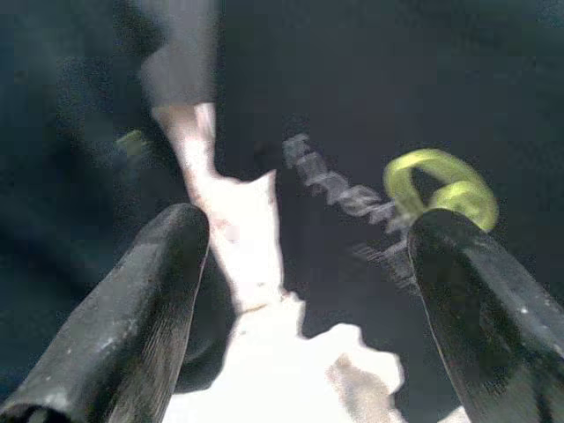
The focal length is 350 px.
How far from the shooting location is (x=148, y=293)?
62 mm

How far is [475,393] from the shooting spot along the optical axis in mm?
70

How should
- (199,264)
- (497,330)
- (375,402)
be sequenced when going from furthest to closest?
(375,402) > (199,264) > (497,330)

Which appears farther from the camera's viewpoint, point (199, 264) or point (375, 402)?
point (375, 402)

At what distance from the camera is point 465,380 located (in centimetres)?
7.3

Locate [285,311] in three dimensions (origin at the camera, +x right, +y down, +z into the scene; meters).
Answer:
(0.009, 0.233, 0.823)

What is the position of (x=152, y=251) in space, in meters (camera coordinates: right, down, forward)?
(-0.027, 0.008, 0.073)

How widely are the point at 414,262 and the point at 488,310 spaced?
1.38 inches

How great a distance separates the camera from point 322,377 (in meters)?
0.744

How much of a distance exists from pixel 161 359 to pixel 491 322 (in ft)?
0.197

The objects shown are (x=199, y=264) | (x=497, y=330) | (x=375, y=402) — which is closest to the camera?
(x=497, y=330)

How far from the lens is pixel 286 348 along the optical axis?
78.3 centimetres

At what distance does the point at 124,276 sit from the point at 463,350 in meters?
0.070

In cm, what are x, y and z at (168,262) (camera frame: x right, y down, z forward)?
(-2.3, 1.0, 7.1)

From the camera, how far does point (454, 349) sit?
0.254 ft

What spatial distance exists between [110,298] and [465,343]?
0.070 metres

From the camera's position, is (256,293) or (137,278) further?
(256,293)

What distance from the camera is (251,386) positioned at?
74.7 centimetres

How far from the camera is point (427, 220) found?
0.307 ft

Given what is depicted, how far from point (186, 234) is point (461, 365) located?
68 millimetres

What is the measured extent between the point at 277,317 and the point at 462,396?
0.771m

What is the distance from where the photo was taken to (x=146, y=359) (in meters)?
0.058

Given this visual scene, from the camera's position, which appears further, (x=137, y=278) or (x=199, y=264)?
(x=199, y=264)
